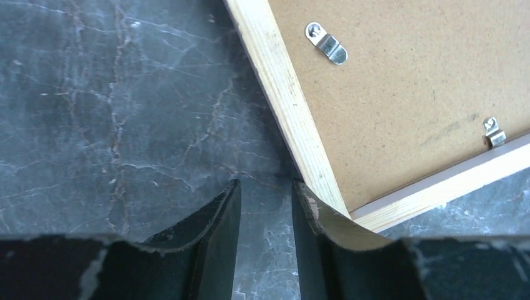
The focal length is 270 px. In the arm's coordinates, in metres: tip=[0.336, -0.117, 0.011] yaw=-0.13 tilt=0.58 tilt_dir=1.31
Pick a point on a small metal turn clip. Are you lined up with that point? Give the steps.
Small metal turn clip: at (322, 40)
Going straight down, the gripper lands at: (265, 181)
Gap right in the image ≈ 0.029 m
Gap up in the image ≈ 0.074 m
Image right, in the arm's axes = (cos(yaw), sin(yaw)) = (cos(-0.13), sin(-0.13)) = (0.992, -0.130)
Image up, in the arm's axes = (-sin(yaw), cos(yaw)) = (0.130, 0.992)
Move = gap right × image right + gap up × image up = 0.029 × (0.992, -0.130) + 0.074 × (0.130, 0.992) = (0.038, 0.070) m
Goal = tip + move = (0.336, -0.117) + (0.038, 0.070) = (0.374, -0.047) m
Distance to move = √(0.038² + 0.070²) = 0.080 m
Lined up (within 0.02 m)? 0.080 ≥ 0.02, so no
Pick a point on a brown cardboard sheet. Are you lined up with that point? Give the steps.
Brown cardboard sheet: at (433, 75)
Going straight down, the gripper lands at: (265, 181)
Gap right in the image ≈ 0.090 m
Gap up in the image ≈ 0.058 m
Image right, in the arm's axes = (cos(yaw), sin(yaw)) = (cos(-0.13), sin(-0.13)) = (0.992, -0.130)
Image up, in the arm's axes = (-sin(yaw), cos(yaw)) = (0.130, 0.992)
Move = gap right × image right + gap up × image up = 0.090 × (0.992, -0.130) + 0.058 × (0.130, 0.992) = (0.097, 0.046) m
Goal = tip + move = (0.336, -0.117) + (0.097, 0.046) = (0.433, -0.071) m
Distance to move = √(0.097² + 0.046²) = 0.107 m
Lined up (within 0.02 m)? 0.107 ≥ 0.02, so no
